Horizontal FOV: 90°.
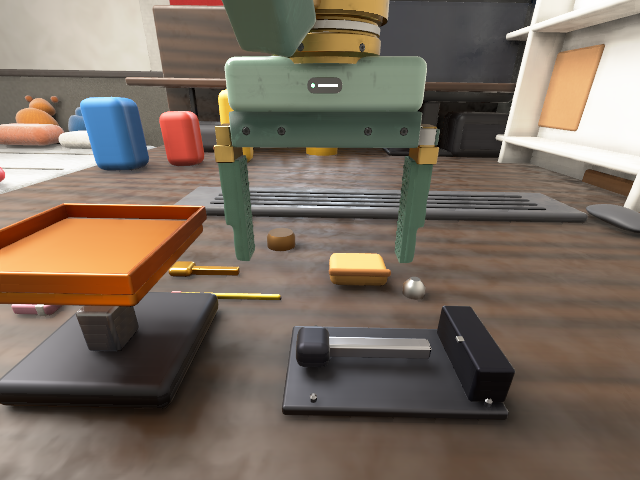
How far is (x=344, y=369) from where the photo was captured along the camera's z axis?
28.7cm

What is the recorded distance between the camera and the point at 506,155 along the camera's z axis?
1.27 meters

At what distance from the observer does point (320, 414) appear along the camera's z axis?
25.3 centimetres

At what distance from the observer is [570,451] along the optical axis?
0.23m

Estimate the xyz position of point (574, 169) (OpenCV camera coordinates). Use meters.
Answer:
(0.842, -0.233, 1.055)

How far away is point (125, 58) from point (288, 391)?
4972 millimetres

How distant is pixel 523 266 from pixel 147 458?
52.1 centimetres

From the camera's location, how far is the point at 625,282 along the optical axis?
451mm

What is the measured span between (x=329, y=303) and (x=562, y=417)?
0.24 metres

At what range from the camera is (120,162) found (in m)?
1.01

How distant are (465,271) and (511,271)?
2.74 inches

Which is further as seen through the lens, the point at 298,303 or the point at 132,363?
the point at 298,303

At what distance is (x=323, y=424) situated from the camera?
249 mm

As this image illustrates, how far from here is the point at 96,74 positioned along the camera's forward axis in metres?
2.92

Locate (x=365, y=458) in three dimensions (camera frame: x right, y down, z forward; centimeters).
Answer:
(3.2, 15.5, 22.6)

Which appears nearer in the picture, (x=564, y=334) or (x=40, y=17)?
(x=564, y=334)

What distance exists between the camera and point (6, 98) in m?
3.03

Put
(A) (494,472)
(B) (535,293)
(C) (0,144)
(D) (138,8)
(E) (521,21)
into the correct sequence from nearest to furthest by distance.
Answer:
1. (A) (494,472)
2. (B) (535,293)
3. (E) (521,21)
4. (C) (0,144)
5. (D) (138,8)

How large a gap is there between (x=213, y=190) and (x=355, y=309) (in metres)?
0.53

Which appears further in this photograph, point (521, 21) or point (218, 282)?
point (521, 21)

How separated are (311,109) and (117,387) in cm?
25.3

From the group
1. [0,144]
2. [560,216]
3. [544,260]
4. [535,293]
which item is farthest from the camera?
[0,144]

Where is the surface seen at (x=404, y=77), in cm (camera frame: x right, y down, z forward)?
(4.6, -8.8, 17.2)
